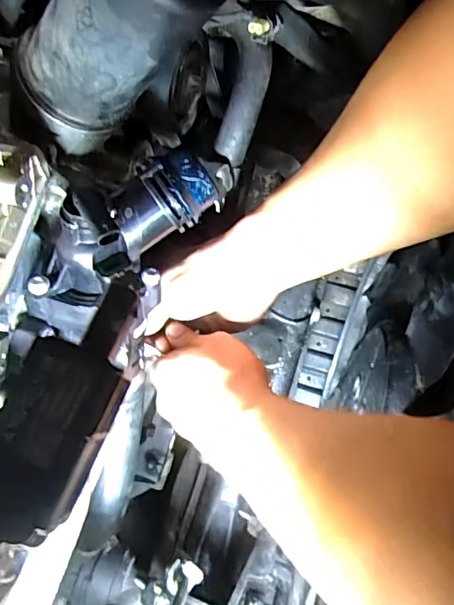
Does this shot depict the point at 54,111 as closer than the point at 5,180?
No

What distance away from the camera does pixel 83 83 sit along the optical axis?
0.845 ft

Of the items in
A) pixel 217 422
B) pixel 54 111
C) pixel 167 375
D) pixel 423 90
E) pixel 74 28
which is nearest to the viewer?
pixel 423 90

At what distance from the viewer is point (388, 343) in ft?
1.28

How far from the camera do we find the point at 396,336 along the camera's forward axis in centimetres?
39.3

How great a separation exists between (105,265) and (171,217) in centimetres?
4.5

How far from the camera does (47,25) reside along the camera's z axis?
24.6 centimetres

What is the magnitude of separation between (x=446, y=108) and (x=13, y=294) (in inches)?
9.85

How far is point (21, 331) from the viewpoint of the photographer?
313 millimetres

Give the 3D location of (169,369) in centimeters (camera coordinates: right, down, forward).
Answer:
(-3.9, 4.5, 36.5)

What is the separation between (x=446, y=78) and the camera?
192mm

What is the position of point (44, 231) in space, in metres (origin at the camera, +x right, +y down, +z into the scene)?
(-0.116, -0.046, 0.328)

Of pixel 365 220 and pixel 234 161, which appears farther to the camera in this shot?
pixel 234 161

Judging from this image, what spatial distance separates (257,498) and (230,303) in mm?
149

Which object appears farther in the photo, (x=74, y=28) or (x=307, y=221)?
(x=307, y=221)

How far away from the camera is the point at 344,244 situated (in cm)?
28.1

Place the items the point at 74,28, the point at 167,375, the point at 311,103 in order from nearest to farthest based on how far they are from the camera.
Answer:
the point at 74,28, the point at 167,375, the point at 311,103

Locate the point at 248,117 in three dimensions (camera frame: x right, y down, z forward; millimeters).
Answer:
(16, -142, 380)

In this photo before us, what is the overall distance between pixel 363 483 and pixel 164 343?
0.850ft

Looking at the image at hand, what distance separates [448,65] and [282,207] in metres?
0.13

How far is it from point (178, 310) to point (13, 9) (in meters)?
0.21

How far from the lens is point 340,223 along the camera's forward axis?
27.2cm

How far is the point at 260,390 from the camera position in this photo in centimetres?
29.5
